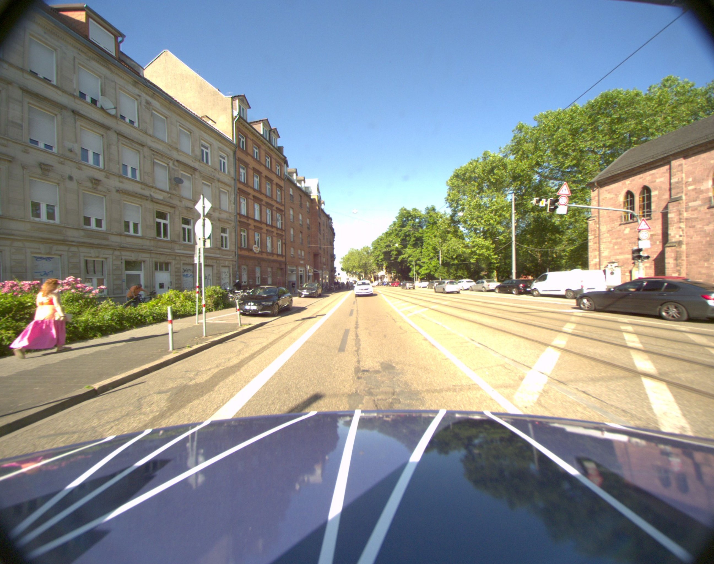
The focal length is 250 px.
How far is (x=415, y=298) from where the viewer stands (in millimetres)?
22035

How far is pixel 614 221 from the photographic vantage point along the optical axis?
807 inches

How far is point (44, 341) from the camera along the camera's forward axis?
5.42m

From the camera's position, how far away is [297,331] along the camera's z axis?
28.6 ft

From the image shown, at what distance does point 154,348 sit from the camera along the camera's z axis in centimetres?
652

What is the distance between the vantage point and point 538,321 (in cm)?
958

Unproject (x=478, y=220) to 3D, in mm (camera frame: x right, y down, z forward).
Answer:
(18120, -9693, 37674)

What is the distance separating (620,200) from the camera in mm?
20076

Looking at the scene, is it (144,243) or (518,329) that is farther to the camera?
(144,243)

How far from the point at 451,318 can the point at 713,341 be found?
6.69 meters

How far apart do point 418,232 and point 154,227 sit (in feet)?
184

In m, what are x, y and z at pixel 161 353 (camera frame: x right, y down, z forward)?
(-4.71, 1.65, 5.99)

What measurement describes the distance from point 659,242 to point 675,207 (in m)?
2.43

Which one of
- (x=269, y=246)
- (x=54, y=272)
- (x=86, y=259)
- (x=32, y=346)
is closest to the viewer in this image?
(x=32, y=346)

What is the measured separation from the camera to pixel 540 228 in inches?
1637

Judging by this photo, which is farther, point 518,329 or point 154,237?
point 154,237

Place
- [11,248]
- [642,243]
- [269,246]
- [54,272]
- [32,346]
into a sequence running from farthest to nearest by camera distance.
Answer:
[269,246] → [642,243] → [54,272] → [11,248] → [32,346]

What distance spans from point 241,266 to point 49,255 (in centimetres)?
1310

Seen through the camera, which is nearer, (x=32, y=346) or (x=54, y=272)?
(x=32, y=346)

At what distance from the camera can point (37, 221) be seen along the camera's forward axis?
12.1m

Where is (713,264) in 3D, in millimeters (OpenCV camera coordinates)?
(21896, -1252, 15448)

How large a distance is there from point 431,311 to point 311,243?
31.7 metres

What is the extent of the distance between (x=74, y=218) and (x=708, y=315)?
86.8 ft
